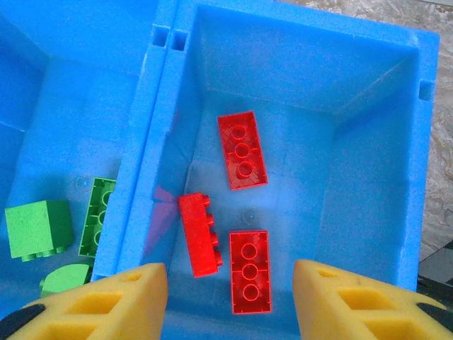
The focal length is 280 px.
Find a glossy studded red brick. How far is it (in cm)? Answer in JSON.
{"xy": [244, 161], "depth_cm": 23.3}
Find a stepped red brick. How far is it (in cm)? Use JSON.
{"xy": [202, 240], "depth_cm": 21.4}
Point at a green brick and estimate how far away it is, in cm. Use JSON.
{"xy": [38, 226], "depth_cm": 20.9}
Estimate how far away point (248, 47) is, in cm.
18.8
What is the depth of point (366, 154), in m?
0.195
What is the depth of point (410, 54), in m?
0.163
